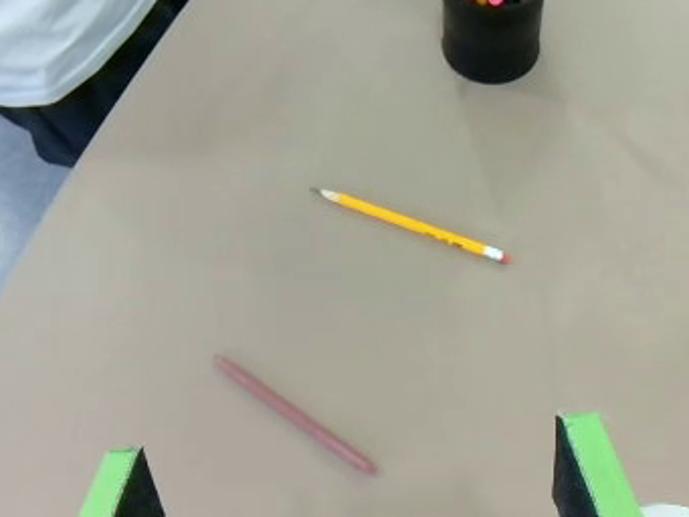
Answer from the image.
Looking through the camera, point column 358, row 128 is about 583 mm away.
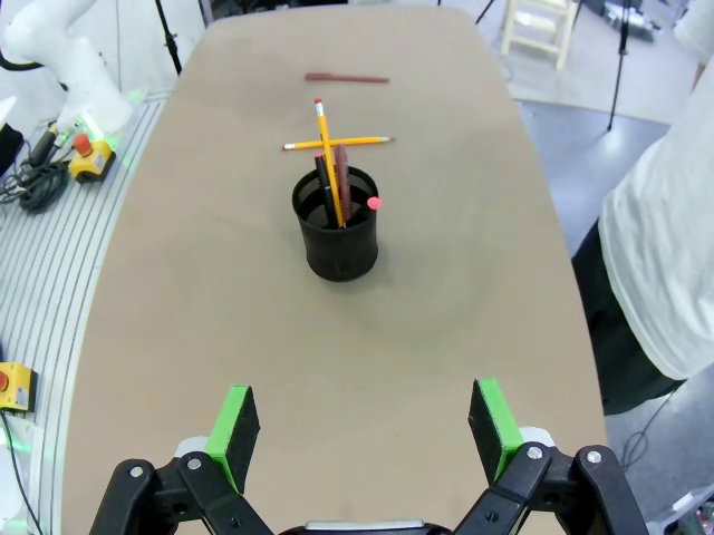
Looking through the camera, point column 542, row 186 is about 507 mm away.
